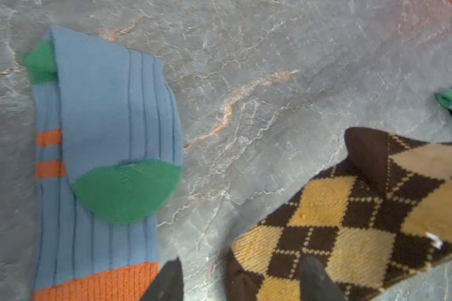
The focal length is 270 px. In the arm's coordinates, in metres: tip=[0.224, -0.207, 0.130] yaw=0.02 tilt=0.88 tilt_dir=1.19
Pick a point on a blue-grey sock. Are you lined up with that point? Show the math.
Blue-grey sock: at (104, 122)
Where the gripper would land if lowered vertically: (170, 248)
Gap right in the image ~ -0.053 m
Gap up in the image ~ 0.077 m
Image right, in the arm's axes = (cos(yaw), sin(yaw)) = (cos(0.02), sin(0.02)) = (1.000, 0.020)
Image up, in the arm's axes = (-sin(yaw), cos(yaw)) = (-0.020, 1.000)
Move = gap right * image right + gap up * image up = -0.053 * (1.000, 0.020) + 0.077 * (-0.020, 1.000) = (-0.055, 0.076) m
New position = tip + move = (0.224, -0.207) + (-0.055, 0.076) = (0.169, -0.131) m
Length of the move = sqrt((-0.055)**2 + 0.076**2) = 0.094 m
Lined up (within 0.02 m)? 0.094 >= 0.02, so no
